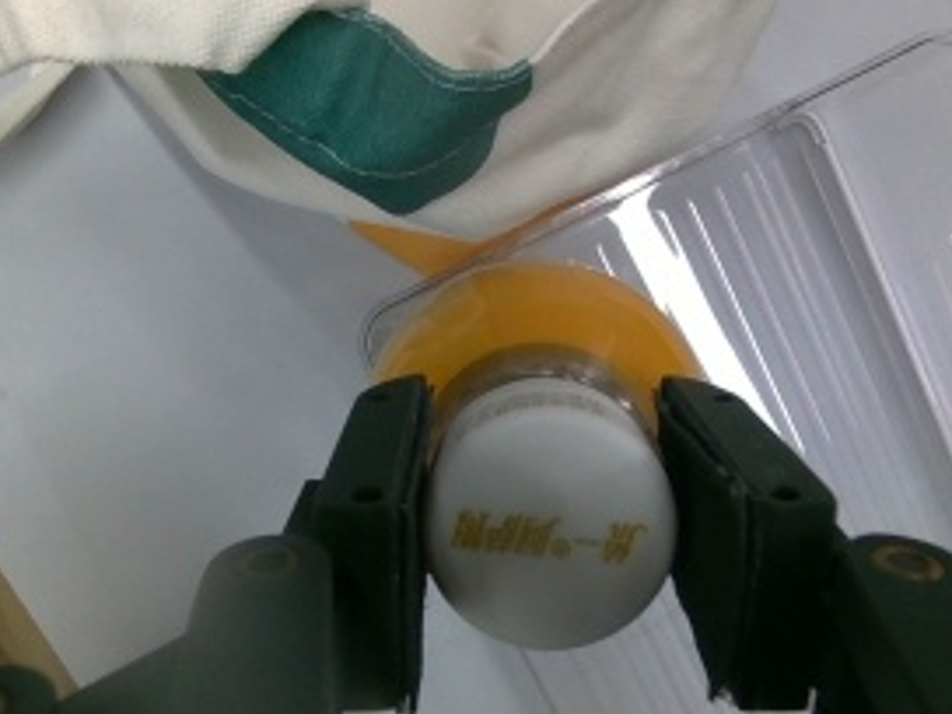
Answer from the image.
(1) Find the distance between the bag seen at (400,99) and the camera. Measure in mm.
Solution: I'd say 127 mm.
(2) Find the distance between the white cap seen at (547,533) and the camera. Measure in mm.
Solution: I'd say 86 mm.
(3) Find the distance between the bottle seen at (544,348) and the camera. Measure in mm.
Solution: I'd say 111 mm.
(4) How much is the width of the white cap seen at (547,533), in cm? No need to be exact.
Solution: My estimate is 3 cm.
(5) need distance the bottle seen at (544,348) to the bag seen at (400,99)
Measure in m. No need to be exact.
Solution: roughly 0.05 m
